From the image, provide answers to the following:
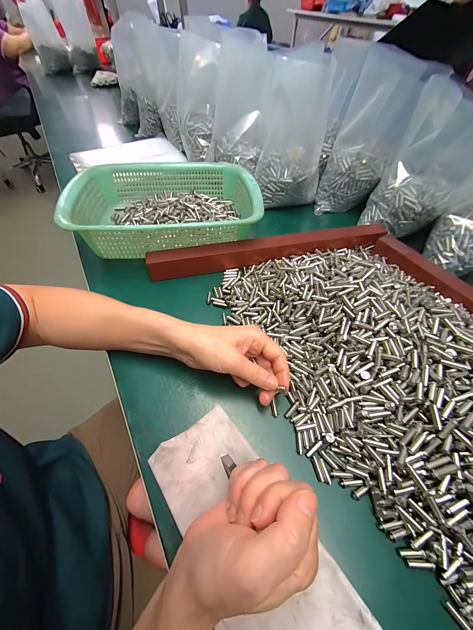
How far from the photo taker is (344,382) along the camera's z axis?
253 millimetres

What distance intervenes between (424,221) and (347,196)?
0.471 ft

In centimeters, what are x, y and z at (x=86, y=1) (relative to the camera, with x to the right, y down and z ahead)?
(-73.2, -152.9, 113.2)

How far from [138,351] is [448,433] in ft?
1.024

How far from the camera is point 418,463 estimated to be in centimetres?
20.6

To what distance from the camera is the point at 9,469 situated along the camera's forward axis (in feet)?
0.705

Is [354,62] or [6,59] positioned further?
[6,59]

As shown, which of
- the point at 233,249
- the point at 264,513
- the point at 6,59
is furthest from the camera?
the point at 6,59

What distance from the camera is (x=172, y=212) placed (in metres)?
0.394

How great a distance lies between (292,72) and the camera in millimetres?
351

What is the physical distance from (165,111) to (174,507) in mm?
832

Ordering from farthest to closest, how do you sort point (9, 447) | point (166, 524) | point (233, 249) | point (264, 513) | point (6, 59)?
point (6, 59), point (233, 249), point (9, 447), point (166, 524), point (264, 513)

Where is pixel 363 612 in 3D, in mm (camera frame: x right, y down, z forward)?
(90, 212, 166)

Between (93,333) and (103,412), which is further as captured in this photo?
(103,412)

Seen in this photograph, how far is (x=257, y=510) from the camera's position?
144 mm

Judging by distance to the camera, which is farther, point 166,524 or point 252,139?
point 252,139

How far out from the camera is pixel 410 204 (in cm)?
37.3

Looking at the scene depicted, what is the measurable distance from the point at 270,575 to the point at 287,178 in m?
0.504

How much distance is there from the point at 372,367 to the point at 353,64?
0.514m

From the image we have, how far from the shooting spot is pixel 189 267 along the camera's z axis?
1.176 ft

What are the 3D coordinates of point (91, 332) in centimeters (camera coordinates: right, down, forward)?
(-16.3, 2.0, 26.3)

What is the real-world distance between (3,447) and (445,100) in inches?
26.84

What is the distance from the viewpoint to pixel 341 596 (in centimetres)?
17.3
